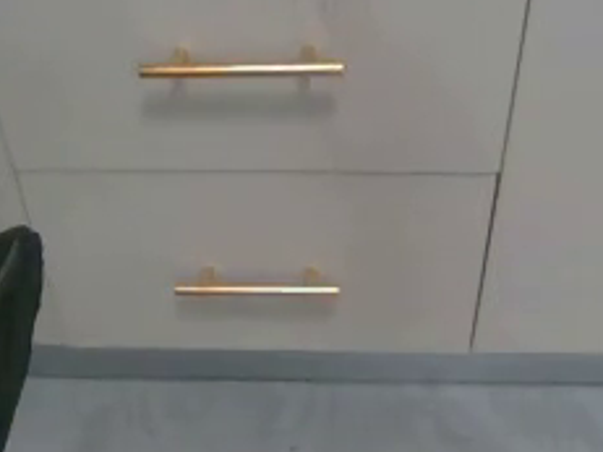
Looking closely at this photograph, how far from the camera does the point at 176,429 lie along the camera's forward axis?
0.90 m

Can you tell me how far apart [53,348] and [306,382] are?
0.28 meters

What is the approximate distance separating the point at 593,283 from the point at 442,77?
0.896ft

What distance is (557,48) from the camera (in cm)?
63.9

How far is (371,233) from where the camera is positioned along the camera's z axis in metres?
0.76

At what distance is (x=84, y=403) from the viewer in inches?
36.78

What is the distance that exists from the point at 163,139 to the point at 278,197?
109 millimetres

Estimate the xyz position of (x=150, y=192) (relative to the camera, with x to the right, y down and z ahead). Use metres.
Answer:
(-0.132, -0.028, 0.737)

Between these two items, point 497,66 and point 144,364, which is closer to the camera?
point 497,66

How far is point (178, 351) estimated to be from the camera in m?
0.93

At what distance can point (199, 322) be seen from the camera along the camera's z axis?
2.763 ft

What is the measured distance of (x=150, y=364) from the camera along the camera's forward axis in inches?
37.51

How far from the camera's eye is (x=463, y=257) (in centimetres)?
77.5

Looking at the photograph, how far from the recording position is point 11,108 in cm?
68.9

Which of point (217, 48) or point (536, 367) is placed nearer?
point (217, 48)

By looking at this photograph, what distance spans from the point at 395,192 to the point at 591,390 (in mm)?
361

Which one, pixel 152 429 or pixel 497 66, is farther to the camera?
pixel 152 429

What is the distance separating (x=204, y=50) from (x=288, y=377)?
16.55 inches

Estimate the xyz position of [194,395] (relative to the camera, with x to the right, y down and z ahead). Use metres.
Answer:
(-0.119, 0.189, 0.929)

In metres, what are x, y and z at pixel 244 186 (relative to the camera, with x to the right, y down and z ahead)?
(-0.050, -0.032, 0.731)

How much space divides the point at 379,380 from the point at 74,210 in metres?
0.38
